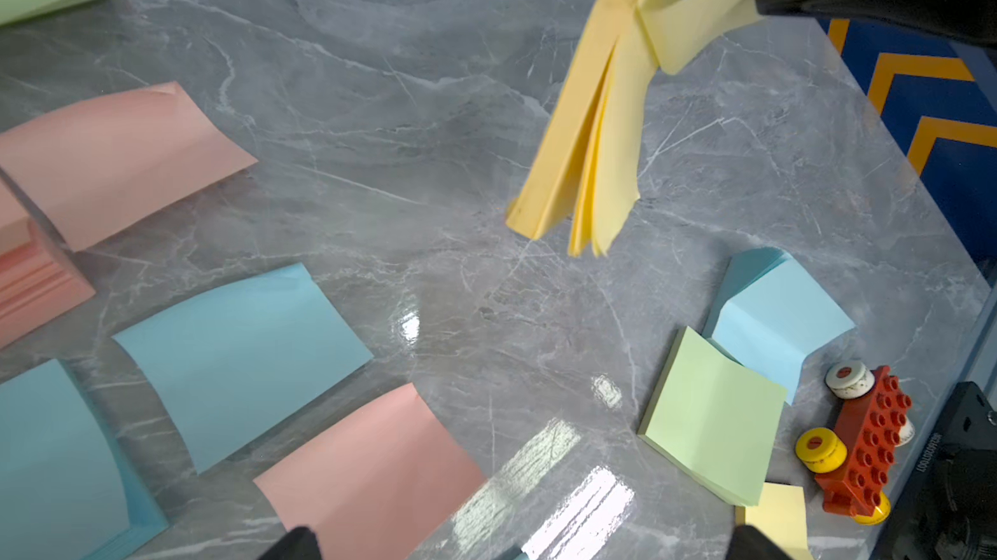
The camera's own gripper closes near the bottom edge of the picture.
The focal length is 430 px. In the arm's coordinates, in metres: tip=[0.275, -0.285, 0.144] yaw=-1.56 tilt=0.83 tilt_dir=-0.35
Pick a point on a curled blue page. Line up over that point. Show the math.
Curled blue page: at (245, 356)
Where the gripper would land: (441, 499)
Offset right in the picture: about -0.086 m
Offset up in the picture: about 0.058 m
Picture right, in the arm's axes = (cos(yaw), sin(yaw)) = (cos(-1.56), sin(-1.56)) = (0.011, -1.000)
Picture up, in the arm's axes = (-sin(yaw), cos(yaw)) = (1.000, 0.011)
Move = offset right * picture right + offset up * picture up = -0.086 * (0.011, -1.000) + 0.058 * (1.000, 0.011) = (0.057, 0.087) m
Target = tip + move = (0.275, -0.285) + (0.057, 0.087) = (0.332, -0.198) m
Length of the move = sqrt(0.057^2 + 0.087^2) = 0.104 m
Lined up before the move (within 0.02 m)? 0.104 >= 0.02, so no
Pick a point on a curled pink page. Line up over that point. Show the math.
Curled pink page: at (372, 488)
Where the gripper would land: (441, 499)
Offset right in the picture: about -0.028 m
Offset up in the picture: about 0.004 m
Picture right, in the arm's axes = (cos(yaw), sin(yaw)) = (cos(-1.56), sin(-1.56)) = (0.011, -1.000)
Picture up, in the arm's axes = (-sin(yaw), cos(yaw)) = (1.000, 0.011)
Move = offset right * picture right + offset up * picture up = -0.028 * (0.011, -1.000) + 0.004 * (1.000, 0.011) = (0.004, 0.028) m
Target = tip + move = (0.275, -0.285) + (0.004, 0.028) = (0.279, -0.257) m
Length of the move = sqrt(0.004^2 + 0.028^2) = 0.028 m
Lined up before the move (within 0.02 m)? 0.028 >= 0.02, so no
